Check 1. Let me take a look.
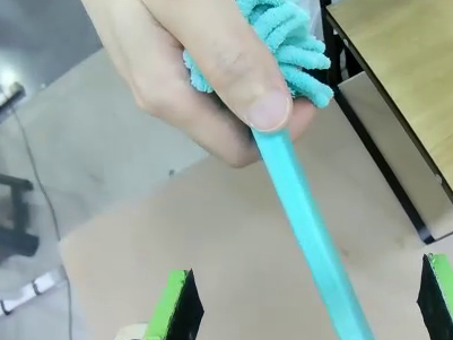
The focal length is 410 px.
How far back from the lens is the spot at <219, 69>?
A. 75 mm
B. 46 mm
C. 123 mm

C

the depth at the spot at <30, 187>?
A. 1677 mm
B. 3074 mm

A

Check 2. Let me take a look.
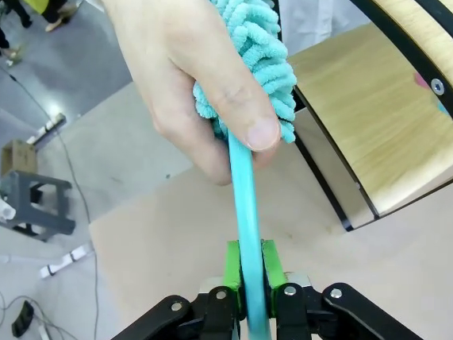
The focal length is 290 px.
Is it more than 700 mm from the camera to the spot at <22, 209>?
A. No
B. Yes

B

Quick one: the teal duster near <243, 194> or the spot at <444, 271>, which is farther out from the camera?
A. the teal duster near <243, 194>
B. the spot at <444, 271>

B

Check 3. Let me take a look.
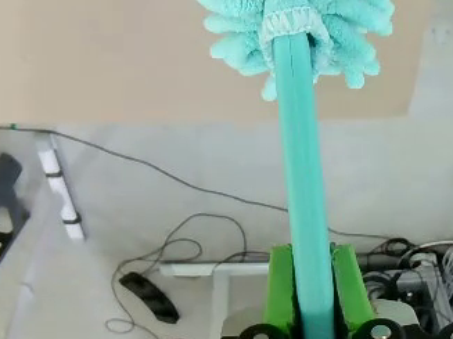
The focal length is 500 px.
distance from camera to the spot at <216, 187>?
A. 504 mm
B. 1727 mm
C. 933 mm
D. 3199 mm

B

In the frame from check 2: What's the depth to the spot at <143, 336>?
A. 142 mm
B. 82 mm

B

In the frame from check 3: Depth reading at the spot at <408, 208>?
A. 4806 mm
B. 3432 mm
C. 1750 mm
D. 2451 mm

C

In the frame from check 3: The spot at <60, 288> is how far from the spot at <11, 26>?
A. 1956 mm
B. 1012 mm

A

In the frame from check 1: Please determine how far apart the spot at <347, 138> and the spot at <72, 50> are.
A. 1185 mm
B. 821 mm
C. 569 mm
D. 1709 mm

D

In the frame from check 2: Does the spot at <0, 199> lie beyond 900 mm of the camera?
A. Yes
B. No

A

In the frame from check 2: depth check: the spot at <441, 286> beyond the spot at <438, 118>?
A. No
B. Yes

B

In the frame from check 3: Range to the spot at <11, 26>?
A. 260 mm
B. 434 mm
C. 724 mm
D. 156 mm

B

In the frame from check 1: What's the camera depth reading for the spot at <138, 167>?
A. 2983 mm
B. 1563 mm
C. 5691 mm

B

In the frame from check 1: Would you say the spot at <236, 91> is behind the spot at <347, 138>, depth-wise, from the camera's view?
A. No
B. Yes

A

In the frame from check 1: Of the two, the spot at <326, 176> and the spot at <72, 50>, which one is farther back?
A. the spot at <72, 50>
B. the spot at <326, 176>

A

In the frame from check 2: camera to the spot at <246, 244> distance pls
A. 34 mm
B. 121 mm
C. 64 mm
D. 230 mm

B

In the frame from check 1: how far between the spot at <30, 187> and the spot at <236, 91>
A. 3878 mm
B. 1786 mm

B

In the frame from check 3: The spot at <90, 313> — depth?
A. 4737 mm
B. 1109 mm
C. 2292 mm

C

